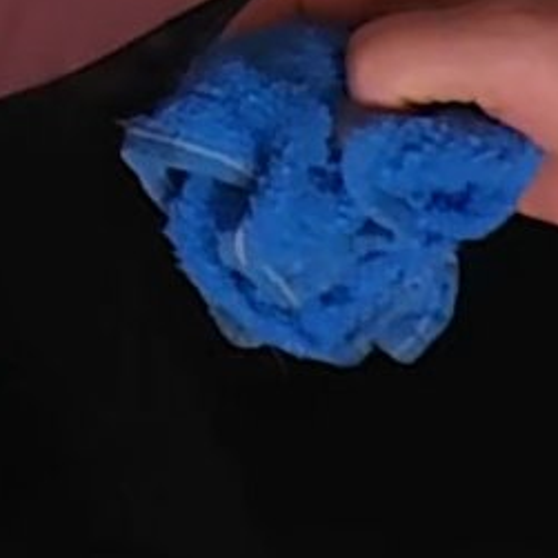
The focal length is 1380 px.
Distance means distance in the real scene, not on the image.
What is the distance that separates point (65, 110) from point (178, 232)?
193mm

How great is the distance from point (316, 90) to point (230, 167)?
0.088 feet

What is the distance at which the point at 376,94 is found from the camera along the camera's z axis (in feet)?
1.02

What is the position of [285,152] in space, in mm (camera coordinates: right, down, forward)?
(2, -28, 308)

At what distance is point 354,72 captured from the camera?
0.31m

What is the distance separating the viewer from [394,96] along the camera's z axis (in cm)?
31.1

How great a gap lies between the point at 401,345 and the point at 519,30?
3.80 inches

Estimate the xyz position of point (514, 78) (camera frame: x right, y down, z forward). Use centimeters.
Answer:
(5.3, -4.5, 30.7)

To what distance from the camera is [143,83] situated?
50.6 cm

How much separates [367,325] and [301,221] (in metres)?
0.05

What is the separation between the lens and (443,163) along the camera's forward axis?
30.7 centimetres

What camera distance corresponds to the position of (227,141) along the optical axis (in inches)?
12.37

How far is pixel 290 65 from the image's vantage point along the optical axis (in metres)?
0.32

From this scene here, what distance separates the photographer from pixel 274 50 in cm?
32.2

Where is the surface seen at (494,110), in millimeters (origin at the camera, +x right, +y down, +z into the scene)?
(50, -39, 314)

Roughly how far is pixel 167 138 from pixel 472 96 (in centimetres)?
7.1

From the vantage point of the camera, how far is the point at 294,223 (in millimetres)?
317
